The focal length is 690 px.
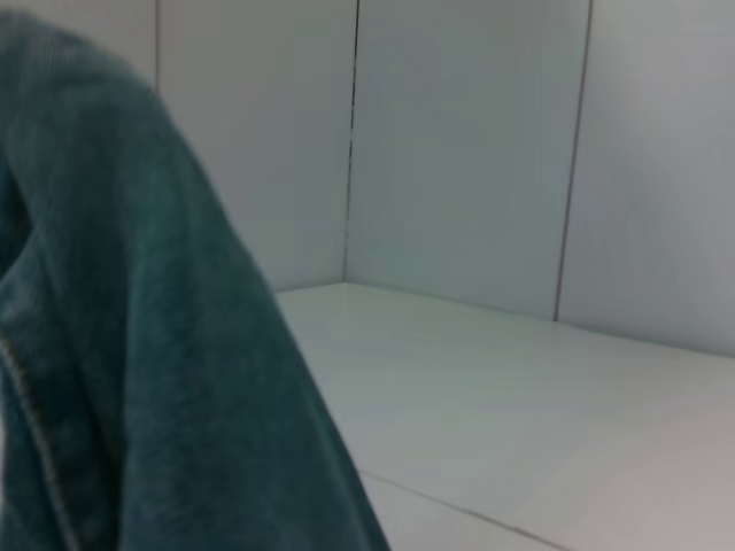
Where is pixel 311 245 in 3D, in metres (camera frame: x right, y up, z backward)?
(-0.097, 0.049, -1.064)

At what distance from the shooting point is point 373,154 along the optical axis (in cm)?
102.5

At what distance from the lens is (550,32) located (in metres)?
0.860

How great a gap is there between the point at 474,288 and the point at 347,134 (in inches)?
12.24

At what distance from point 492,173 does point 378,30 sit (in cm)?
26.3

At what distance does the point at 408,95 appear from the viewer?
978mm

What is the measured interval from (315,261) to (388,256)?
120 millimetres

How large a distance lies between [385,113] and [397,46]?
0.092m

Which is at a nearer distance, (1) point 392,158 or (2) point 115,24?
(2) point 115,24

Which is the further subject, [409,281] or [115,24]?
[409,281]

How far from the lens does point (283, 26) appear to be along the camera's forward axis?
0.916 metres

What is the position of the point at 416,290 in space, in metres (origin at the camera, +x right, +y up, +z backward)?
(0.062, -0.021, -1.044)

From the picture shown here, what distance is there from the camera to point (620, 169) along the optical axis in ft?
2.804

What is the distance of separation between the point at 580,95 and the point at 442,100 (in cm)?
18.5

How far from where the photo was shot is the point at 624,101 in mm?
838

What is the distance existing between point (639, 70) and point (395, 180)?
13.92 inches

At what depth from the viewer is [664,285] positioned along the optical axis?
85.5 centimetres

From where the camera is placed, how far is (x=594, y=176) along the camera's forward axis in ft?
2.861

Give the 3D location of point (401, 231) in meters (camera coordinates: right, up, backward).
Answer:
(0.039, 0.068, -1.023)

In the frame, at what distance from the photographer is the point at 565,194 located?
2.920 ft
